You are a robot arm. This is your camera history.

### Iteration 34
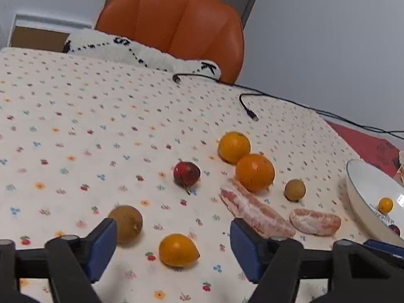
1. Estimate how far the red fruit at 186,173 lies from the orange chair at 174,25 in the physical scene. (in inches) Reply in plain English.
It comes to 31.5in.

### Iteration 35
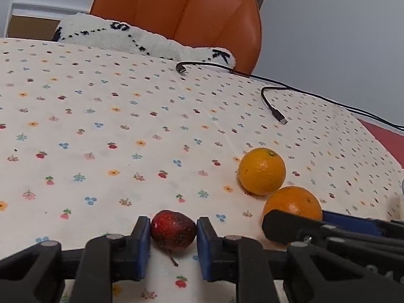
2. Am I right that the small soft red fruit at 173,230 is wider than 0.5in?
Yes.
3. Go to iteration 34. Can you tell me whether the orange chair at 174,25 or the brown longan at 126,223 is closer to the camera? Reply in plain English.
The brown longan is nearer the lens.
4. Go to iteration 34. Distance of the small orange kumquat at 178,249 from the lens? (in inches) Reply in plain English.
I'd estimate 8.0in.
